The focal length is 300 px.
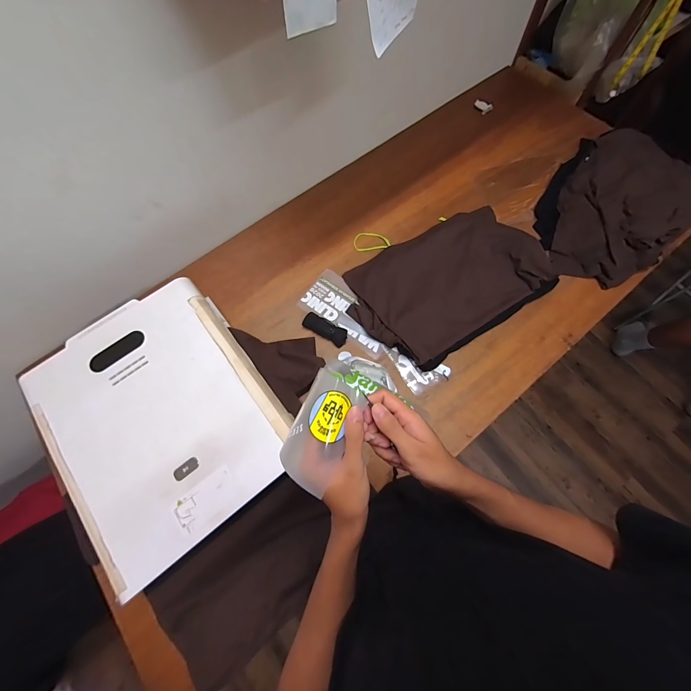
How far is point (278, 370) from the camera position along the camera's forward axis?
2.467ft

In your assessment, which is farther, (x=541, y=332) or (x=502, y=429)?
(x=502, y=429)

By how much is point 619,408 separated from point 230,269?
198.6 centimetres

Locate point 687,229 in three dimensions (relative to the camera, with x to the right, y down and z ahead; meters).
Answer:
(0.988, -0.336, 0.878)

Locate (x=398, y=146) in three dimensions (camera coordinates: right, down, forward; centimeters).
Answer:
(18.9, -71.0, 108.4)

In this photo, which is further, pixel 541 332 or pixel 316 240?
pixel 316 240

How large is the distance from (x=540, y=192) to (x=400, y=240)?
509mm

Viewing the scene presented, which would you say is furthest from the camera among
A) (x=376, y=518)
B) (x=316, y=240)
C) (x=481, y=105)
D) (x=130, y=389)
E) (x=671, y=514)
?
(x=671, y=514)

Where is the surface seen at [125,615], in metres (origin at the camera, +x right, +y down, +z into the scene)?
(-0.455, 0.558, 0.628)

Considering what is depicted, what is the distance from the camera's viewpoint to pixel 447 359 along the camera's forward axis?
0.830 metres

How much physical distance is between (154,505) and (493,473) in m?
1.417

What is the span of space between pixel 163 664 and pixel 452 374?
2.981 ft

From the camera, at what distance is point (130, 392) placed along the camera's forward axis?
62.9 cm

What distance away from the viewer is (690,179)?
975 mm

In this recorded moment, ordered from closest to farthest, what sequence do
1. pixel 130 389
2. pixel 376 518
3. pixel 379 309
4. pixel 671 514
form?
pixel 376 518 < pixel 130 389 < pixel 379 309 < pixel 671 514

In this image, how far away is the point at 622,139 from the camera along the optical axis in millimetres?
976

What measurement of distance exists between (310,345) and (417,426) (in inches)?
21.47

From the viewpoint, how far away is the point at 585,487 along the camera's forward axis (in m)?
1.442

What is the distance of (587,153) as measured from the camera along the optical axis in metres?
0.974

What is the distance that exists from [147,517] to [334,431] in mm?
468

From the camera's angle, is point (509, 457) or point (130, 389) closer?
point (130, 389)

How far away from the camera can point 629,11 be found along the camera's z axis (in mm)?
894

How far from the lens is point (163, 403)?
621 millimetres
